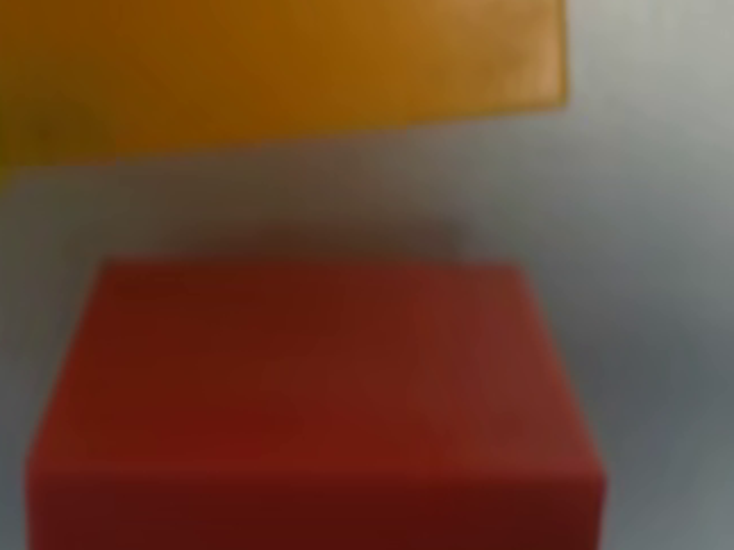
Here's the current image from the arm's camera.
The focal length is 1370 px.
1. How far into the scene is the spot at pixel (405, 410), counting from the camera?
105 mm
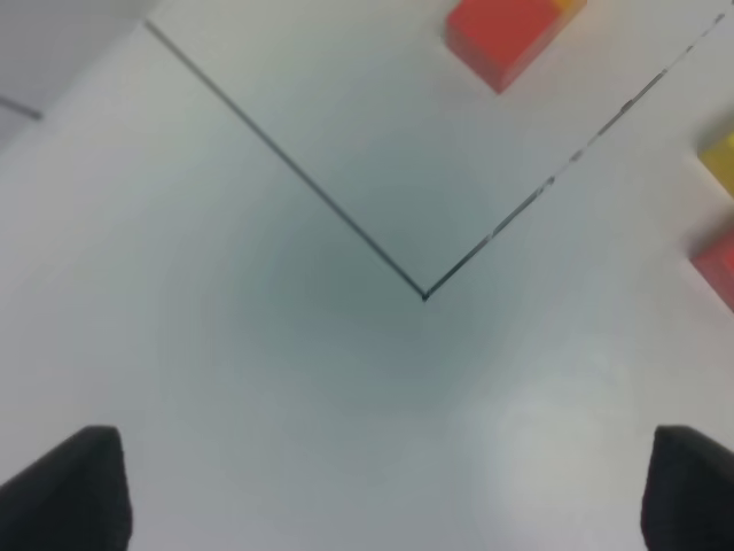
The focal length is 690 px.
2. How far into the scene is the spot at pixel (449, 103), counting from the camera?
395 mm
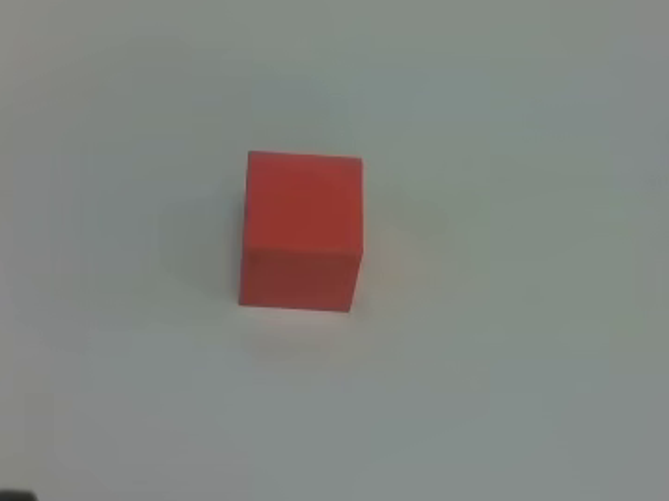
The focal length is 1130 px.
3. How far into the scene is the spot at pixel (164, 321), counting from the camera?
396 mm
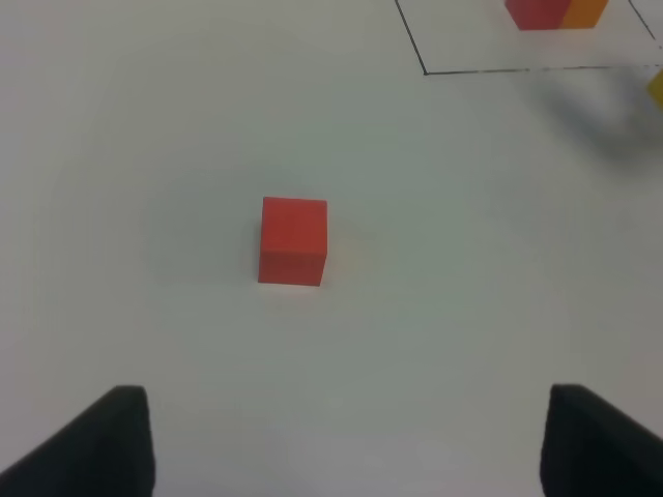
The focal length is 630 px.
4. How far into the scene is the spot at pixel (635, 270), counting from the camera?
447 mm
